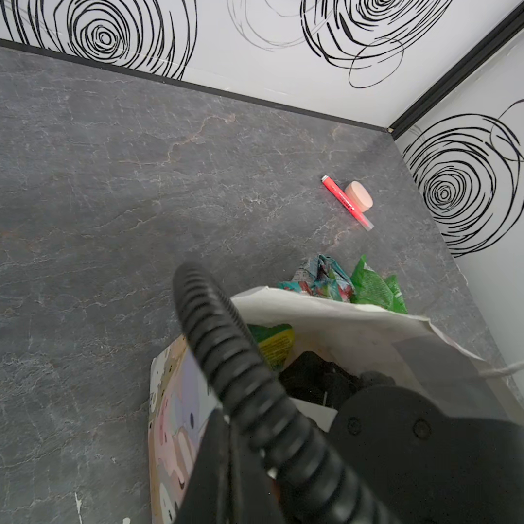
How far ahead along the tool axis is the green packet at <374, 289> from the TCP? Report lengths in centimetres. Approx. 33.3 cm.
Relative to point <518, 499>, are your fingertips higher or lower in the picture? The fingertips are higher in the picture.
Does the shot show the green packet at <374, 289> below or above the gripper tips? The green packet at <374, 289> appears above the gripper tips in the shot.
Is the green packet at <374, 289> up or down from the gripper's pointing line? You'd move down.
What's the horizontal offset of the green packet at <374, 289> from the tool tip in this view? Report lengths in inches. 8.4 in right or so.
